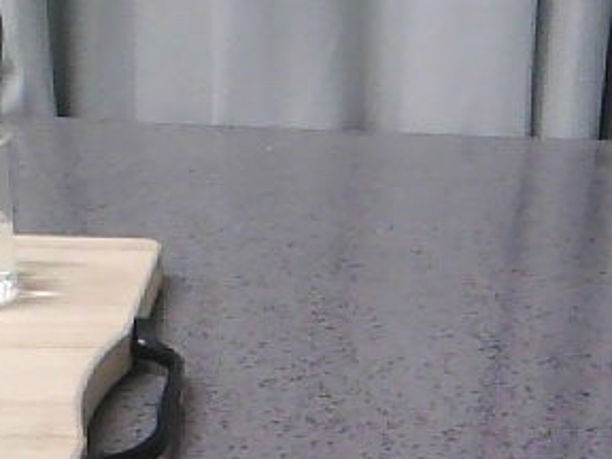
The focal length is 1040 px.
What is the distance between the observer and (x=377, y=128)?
78.7 cm

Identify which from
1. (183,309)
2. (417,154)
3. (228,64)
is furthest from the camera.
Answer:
(228,64)

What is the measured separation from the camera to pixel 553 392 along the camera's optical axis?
37.1 centimetres

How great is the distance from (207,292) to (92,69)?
38.0cm

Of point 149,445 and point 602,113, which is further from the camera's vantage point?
point 602,113

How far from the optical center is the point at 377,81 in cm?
77.6

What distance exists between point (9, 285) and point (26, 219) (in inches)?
6.59

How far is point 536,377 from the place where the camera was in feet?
1.254

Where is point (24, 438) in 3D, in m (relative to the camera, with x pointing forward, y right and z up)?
(0.294, -0.079, -0.059)

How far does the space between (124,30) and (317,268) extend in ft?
1.189

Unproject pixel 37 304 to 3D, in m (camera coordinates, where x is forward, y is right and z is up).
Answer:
(0.390, -0.099, -0.028)

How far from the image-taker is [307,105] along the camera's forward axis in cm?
77.6

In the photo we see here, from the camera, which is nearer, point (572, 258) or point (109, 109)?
point (572, 258)

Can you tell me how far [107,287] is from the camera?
16.06 inches

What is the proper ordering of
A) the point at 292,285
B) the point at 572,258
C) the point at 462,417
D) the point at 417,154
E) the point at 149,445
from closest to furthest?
the point at 149,445, the point at 462,417, the point at 292,285, the point at 572,258, the point at 417,154

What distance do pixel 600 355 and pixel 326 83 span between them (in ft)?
1.361

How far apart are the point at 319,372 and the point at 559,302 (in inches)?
5.22

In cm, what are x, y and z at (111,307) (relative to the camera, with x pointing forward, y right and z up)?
(38.9, -7.2, -2.9)

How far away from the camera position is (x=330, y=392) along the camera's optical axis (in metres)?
0.367

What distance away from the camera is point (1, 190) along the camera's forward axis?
0.376 m

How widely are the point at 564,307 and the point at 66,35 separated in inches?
18.43

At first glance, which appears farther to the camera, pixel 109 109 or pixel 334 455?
pixel 109 109

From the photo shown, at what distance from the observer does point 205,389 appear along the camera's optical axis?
367 millimetres
